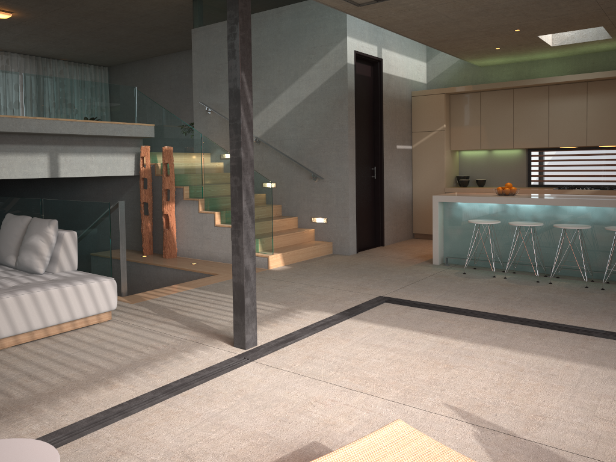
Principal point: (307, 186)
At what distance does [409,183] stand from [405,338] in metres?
5.38

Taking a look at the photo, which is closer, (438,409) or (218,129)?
(438,409)

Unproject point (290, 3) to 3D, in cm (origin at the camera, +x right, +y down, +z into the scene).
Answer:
(-27, -281, 820)

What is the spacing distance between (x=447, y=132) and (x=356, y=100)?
6.76 feet

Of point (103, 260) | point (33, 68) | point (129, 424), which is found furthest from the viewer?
point (33, 68)

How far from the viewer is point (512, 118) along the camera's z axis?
8450mm

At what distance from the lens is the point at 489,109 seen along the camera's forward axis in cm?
866

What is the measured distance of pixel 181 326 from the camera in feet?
14.4

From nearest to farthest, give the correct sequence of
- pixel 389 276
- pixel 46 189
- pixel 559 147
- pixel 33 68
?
pixel 389 276 < pixel 559 147 < pixel 46 189 < pixel 33 68

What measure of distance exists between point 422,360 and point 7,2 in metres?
9.62

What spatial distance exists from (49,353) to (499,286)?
4304 mm

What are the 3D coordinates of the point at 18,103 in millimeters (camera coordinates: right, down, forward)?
(-3629, -1045, 6674)

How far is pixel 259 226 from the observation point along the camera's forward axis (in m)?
6.96

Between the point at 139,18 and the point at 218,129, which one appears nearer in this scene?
the point at 218,129

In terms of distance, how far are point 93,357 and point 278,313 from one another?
160 cm

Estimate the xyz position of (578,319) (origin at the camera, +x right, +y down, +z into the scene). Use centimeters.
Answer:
(226, 111, 444)

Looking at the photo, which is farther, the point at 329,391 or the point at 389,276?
the point at 389,276

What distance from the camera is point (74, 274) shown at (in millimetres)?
4681

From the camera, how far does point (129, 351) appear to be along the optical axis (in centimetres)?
384

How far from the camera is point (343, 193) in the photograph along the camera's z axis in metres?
7.73

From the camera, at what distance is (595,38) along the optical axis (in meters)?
7.22

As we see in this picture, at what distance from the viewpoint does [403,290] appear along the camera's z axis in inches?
217

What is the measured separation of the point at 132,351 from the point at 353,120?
4.87 metres
